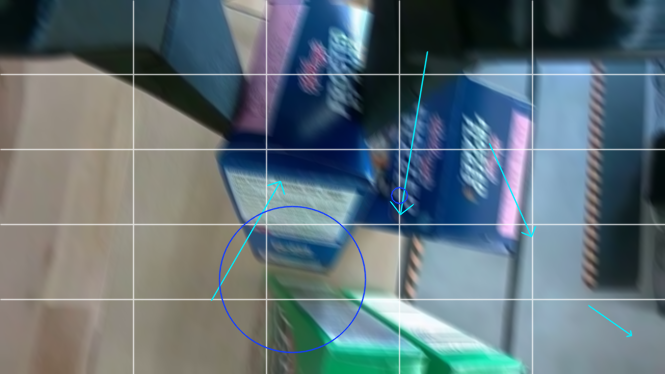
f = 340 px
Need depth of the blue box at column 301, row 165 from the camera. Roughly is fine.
about 0.08 m
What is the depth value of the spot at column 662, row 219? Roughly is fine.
about 2.13 m
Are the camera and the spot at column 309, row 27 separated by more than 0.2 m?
nope
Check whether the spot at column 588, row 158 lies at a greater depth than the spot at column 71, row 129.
yep
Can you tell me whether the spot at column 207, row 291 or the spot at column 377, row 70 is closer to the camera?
the spot at column 377, row 70
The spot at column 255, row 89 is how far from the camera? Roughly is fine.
about 0.09 m
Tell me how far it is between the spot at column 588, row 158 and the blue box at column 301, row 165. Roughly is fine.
about 2.35 m
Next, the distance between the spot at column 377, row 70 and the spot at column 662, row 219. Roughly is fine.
about 2.96 m
